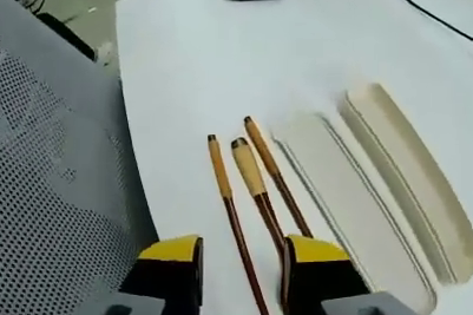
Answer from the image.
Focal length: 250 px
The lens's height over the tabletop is 0.203 m.
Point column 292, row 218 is 0.000 m above the tabletop.
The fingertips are 0.065 m off the tabletop.
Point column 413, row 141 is 0.017 m above the tabletop.
